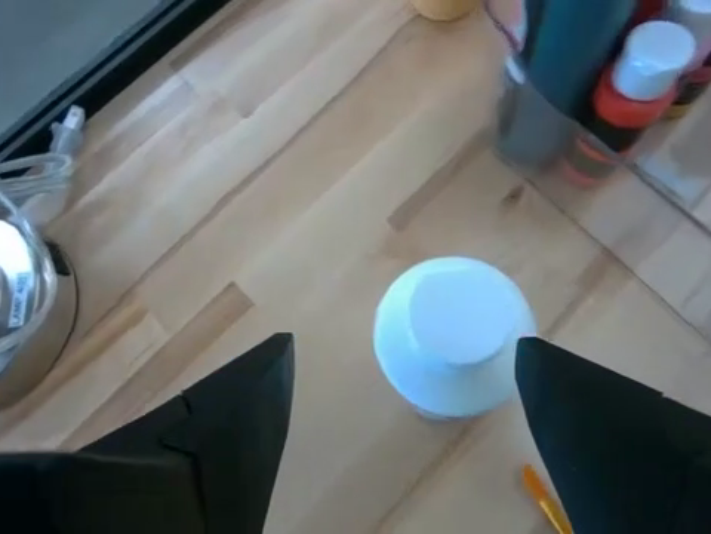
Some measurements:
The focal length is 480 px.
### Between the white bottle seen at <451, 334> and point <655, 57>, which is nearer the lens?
white bottle seen at <451, 334>

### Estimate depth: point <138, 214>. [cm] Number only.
33.5

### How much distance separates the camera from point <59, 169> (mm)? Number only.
319

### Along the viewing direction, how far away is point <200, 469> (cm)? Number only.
6.1

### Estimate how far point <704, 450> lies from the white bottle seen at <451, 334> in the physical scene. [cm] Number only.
6.6

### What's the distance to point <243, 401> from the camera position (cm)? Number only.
7.5

